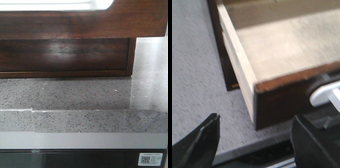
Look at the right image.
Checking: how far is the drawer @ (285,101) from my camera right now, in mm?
162 millimeters
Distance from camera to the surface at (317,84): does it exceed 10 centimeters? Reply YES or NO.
YES
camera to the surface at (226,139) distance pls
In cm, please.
29.9 centimeters
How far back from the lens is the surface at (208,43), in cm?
45.8 centimeters
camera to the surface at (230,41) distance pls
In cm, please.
20.5 centimeters
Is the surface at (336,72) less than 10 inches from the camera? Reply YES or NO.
YES
